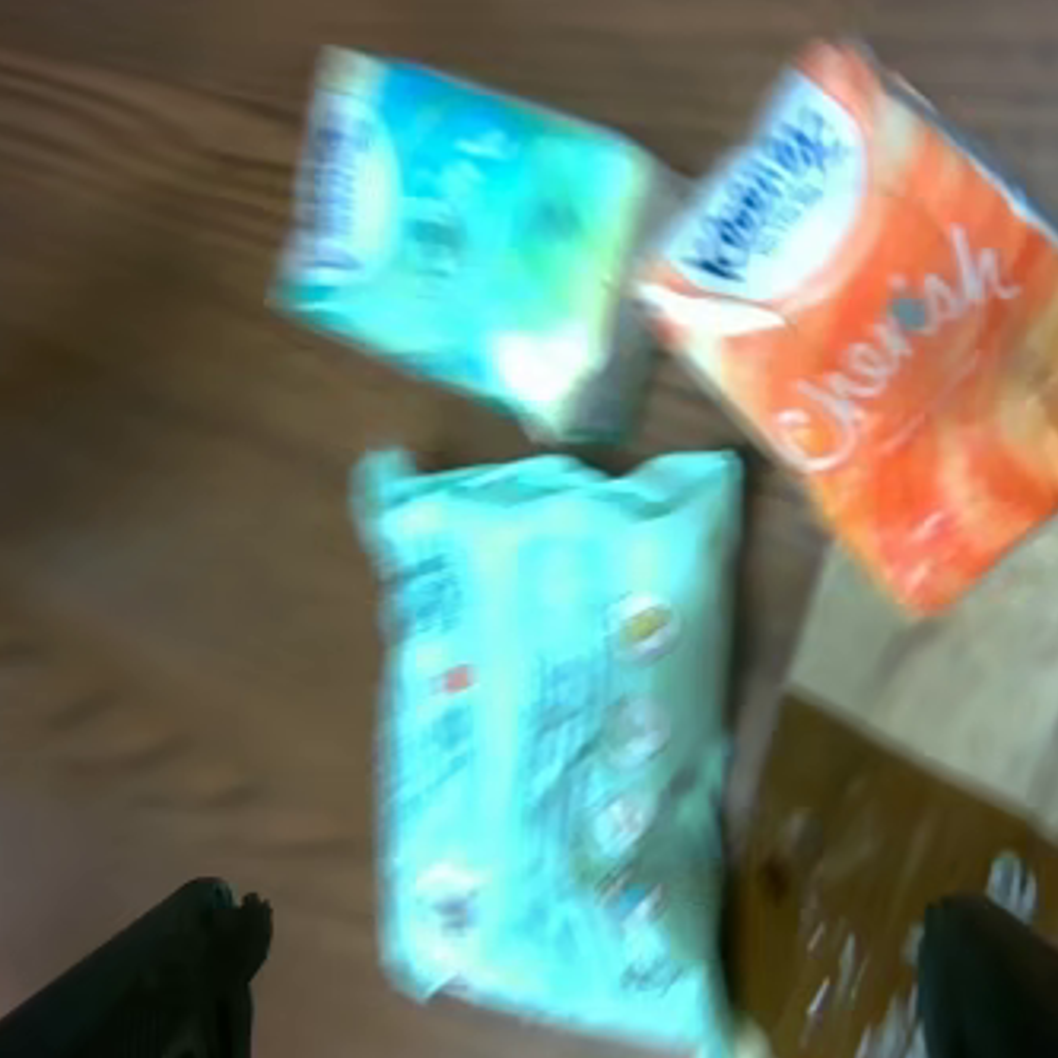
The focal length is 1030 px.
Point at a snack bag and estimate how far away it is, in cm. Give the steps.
Pixel: (926, 347)
Edges: (780, 454), (1024, 199)
Size in the image = √((1024 − 780)² + (454 − 199)²) = 353 px
True size ≈ 5.0 cm
Depth = focal length × true size / size in the image = 1030 × 5.0 / 353 = 14.6 cm
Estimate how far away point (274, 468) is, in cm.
25.0
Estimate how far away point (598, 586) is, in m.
0.18
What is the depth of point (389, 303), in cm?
19.4
